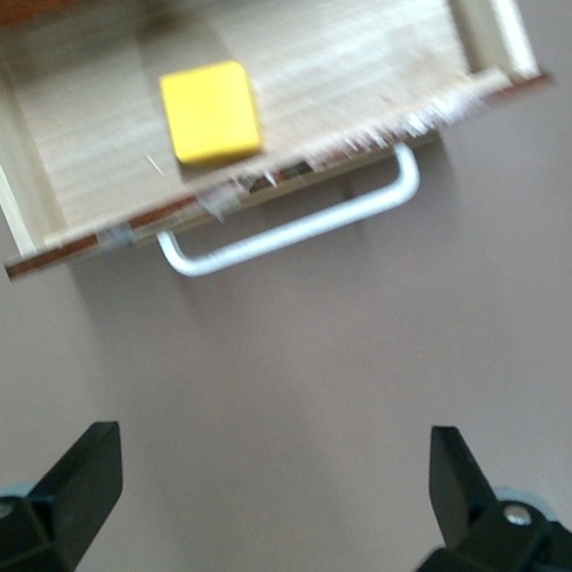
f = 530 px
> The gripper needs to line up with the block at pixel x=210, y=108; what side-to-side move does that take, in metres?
Something like 0.050 metres left.
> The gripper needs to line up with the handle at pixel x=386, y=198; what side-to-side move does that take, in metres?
Something like 0.058 metres right.
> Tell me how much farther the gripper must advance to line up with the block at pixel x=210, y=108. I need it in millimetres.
Approx. 163 millimetres.
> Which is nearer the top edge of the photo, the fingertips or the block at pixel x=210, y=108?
The block at pixel x=210, y=108 is nearer the top of the photo than the fingertips.
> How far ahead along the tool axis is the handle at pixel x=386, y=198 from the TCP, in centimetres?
Around 18.5 centimetres forward.
